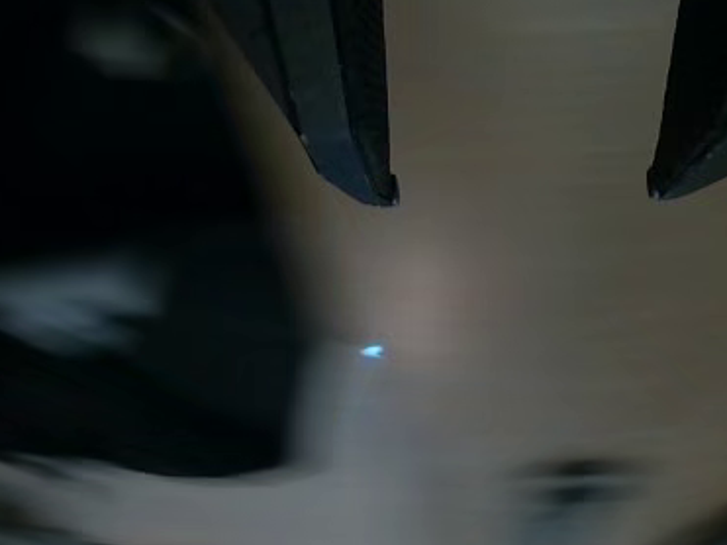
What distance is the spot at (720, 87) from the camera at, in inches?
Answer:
3.1in
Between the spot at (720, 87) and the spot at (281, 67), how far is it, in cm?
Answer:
4.6cm
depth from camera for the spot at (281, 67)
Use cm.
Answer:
8.0cm
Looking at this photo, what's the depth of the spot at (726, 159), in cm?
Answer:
8.9cm
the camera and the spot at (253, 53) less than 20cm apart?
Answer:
yes
